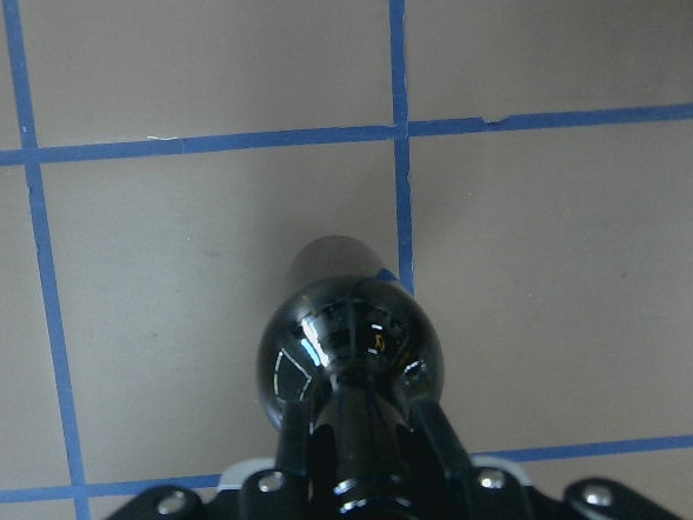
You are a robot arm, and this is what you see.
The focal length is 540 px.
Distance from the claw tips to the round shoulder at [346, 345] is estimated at 3.5cm.
